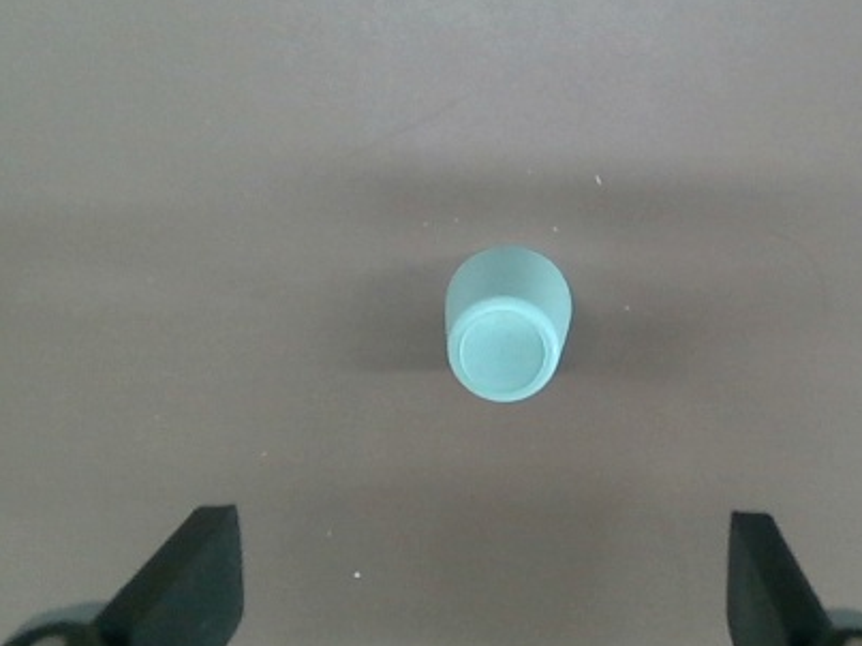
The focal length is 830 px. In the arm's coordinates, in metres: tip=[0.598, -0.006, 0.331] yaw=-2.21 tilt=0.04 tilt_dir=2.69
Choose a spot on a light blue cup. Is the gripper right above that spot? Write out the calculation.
Light blue cup: pixel (508, 306)
Where the gripper would land: (520, 241)
Error right in the image ≈ -0.005 m
Error up in the image ≈ -0.019 m
Image right, in the arm's axes = (cos(yaw), sin(yaw)) = (cos(-2.21), sin(-2.21)) = (-0.597, -0.803)
Image up, in the arm's axes = (-sin(yaw), cos(yaw)) = (0.803, -0.597)
Move = error right · image right + error up · image up = -0.005 · (-0.597, -0.803) + (-0.019) · (0.803, -0.597) = (-0.012, 0.015) m
New position = tip + move = (0.598, -0.006) + (-0.012, 0.015) = (0.586, 0.009) m
Length of the move = √((-0.012)² + 0.015²) = 0.019 m
Lined up (within 0.02 m)? 0.019 < 0.02, so yes
